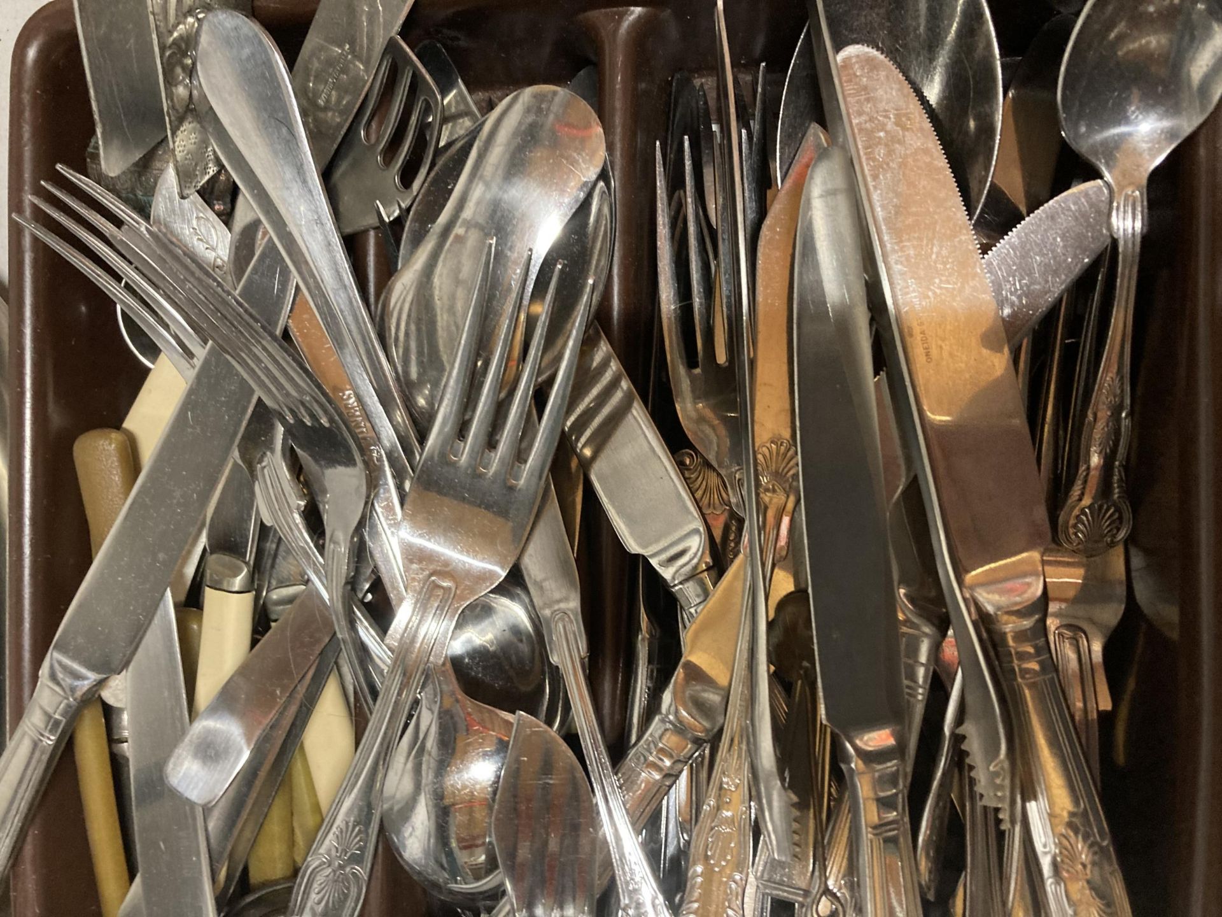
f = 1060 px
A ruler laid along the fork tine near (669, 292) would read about 2.2 inches.
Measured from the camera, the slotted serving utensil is 9.5 inches away.
